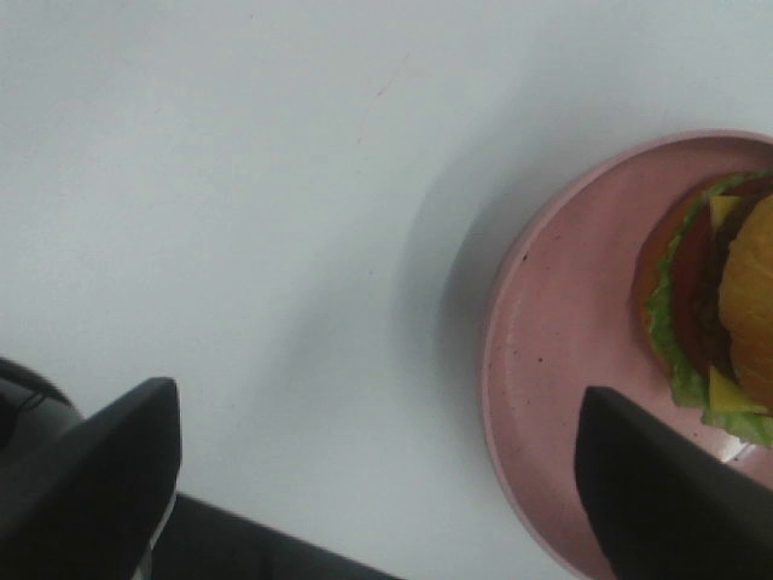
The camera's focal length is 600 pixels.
### sideways move needed to align with the burger at (719, 303)?
Right: 13.0 centimetres.

### I need to line up with the pink plate at (556, 364). How far sideways?
Right: 7.5 centimetres.

### Camera-to-pink plate at (556, 364) range?
25.9 centimetres.

### find the forward offset of the burger at (719, 303) from the fingertips along the tool axis
11.0 centimetres.

